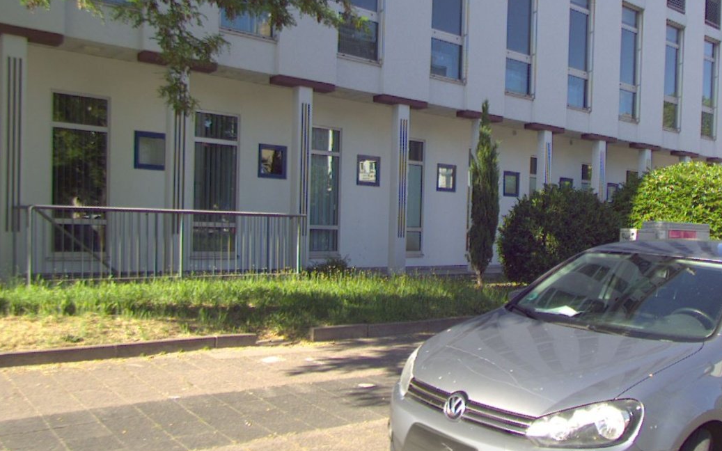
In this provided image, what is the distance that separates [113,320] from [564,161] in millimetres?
15080

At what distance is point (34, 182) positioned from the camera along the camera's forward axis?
11.7m

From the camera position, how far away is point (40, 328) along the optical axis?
6925 mm

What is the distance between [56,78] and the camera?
11.9m

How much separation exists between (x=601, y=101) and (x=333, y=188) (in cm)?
823

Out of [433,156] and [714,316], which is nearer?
[714,316]

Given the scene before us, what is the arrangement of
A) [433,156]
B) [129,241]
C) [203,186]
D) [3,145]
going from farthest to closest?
[433,156]
[203,186]
[129,241]
[3,145]

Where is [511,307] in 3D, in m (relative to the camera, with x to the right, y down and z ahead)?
(0.98, 0.51, 4.41)

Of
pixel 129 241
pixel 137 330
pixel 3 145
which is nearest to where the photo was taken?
pixel 137 330

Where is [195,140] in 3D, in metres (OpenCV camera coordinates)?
(-3.08, -1.53, 13.38)

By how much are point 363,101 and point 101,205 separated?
7010mm

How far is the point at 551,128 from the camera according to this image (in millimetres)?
17366

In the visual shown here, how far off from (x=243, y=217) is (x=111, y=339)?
6920 millimetres

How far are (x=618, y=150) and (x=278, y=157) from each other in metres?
11.6

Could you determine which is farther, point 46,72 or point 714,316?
point 46,72

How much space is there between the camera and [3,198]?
10.3m

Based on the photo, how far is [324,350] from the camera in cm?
748

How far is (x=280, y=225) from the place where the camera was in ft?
46.8

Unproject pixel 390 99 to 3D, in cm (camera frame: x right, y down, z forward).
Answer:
(65, -253, 1451)

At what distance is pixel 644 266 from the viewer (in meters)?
4.91

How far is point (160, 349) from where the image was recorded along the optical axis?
7080 millimetres

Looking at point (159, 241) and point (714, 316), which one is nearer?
point (714, 316)

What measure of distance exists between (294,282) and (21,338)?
169 inches
